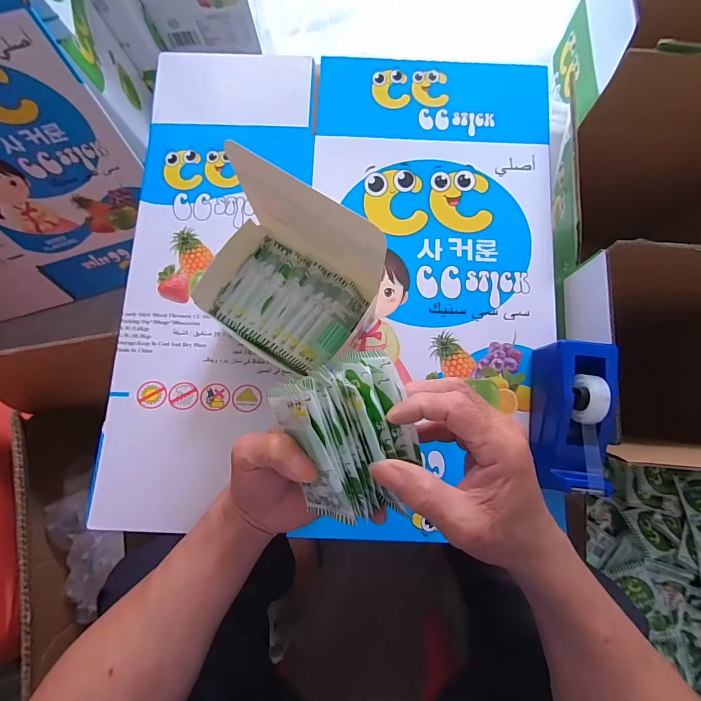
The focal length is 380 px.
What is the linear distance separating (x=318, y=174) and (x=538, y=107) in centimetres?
30.0

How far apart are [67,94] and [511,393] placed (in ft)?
2.520

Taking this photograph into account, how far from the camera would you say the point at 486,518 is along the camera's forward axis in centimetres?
22.3

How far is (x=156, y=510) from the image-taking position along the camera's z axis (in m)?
0.446

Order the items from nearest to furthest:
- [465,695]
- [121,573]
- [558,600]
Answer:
[558,600] → [121,573] → [465,695]

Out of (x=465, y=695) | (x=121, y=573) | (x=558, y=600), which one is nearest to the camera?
(x=558, y=600)

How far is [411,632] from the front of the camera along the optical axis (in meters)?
0.809

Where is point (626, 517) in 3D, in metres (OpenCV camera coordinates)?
(0.436, 0.262, 0.574)

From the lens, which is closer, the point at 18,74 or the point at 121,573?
the point at 121,573

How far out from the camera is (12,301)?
894mm

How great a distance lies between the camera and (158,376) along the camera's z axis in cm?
45.3

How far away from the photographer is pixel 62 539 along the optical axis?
2.057 feet

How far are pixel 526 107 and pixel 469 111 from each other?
0.075 meters

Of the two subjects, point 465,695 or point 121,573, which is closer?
point 121,573

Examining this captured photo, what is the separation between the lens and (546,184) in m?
0.462

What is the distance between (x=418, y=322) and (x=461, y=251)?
4.07 inches

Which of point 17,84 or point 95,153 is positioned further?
point 95,153

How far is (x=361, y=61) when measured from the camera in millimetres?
506

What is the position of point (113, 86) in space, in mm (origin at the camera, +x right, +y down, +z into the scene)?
(-451, -509, 765)

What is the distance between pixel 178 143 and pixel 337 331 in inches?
13.11

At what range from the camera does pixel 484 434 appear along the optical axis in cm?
22.6

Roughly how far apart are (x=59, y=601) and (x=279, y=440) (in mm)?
611

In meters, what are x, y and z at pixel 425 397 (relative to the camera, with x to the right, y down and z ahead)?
(0.049, 0.030, 0.242)
